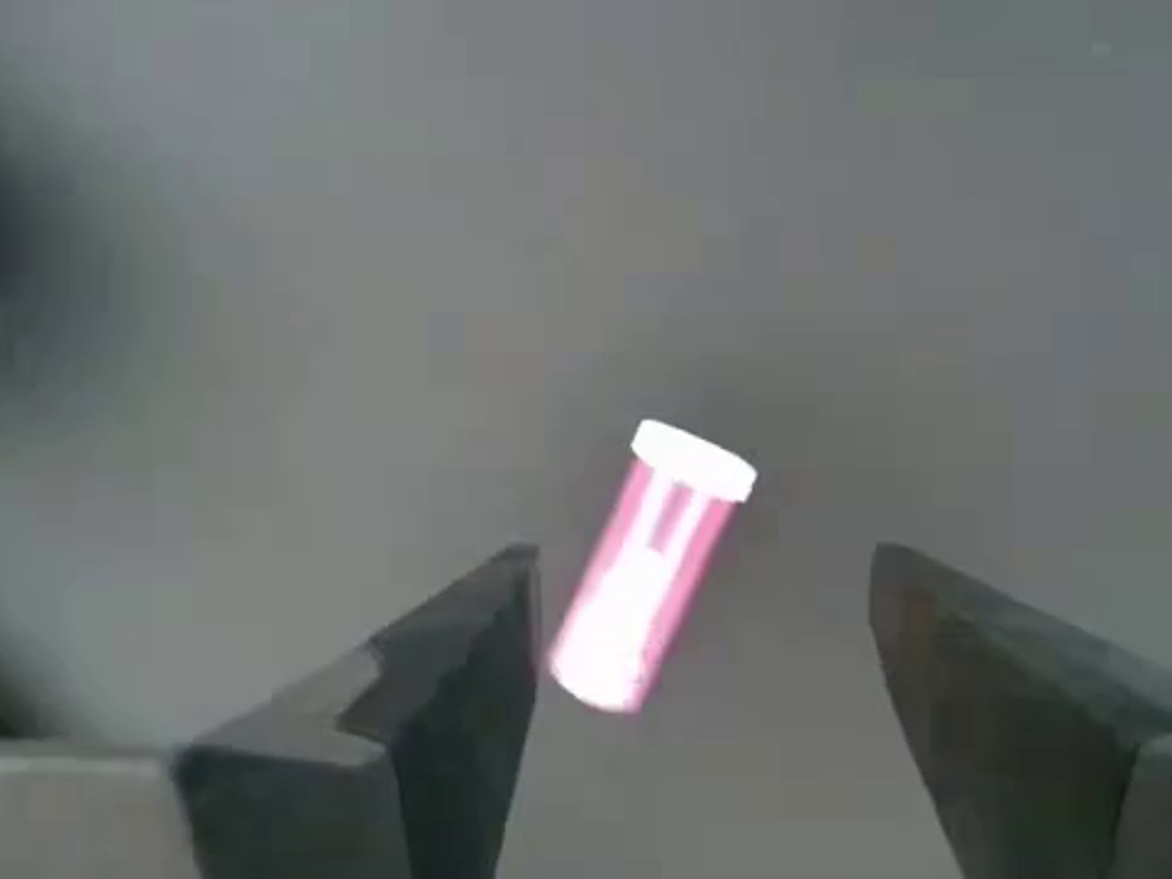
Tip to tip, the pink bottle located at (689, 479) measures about 6.6 cm.
